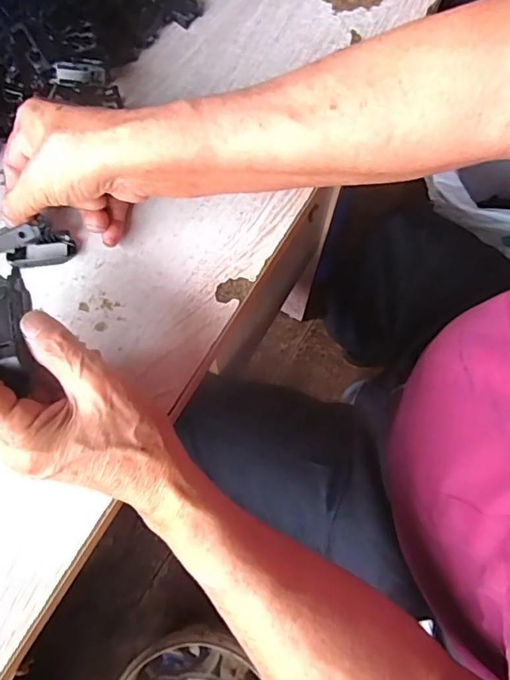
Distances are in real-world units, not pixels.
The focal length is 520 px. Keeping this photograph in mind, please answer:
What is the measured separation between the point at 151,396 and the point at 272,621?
0.153 m

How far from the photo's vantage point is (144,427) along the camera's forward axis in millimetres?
276

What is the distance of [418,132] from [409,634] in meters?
0.295

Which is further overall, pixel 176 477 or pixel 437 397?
pixel 437 397

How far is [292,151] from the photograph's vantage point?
288 mm

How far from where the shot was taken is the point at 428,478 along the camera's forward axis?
373 mm

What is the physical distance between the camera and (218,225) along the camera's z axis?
388 millimetres

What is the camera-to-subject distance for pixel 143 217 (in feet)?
1.275

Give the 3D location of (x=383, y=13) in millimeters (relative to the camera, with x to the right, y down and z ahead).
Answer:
(111, -284, 452)

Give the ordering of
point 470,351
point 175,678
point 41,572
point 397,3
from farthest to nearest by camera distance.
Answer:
point 175,678 > point 397,3 > point 470,351 > point 41,572

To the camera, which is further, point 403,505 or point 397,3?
point 397,3

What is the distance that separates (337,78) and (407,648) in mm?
329

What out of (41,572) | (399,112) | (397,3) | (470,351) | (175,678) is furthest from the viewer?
(175,678)

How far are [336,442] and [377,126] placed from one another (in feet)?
1.059

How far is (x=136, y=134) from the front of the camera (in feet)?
0.950

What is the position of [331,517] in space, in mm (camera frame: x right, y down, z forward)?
(69, 163, 480)

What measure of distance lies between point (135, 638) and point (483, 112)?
1077 millimetres

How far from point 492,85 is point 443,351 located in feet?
0.640

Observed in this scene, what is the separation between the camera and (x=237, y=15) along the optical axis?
1.490 ft

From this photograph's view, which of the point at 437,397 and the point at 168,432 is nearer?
the point at 168,432

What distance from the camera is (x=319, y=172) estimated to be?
0.999 feet

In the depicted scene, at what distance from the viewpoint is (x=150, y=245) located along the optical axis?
0.382m

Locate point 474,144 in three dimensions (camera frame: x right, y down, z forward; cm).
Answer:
(11.6, -10.4, 28.1)
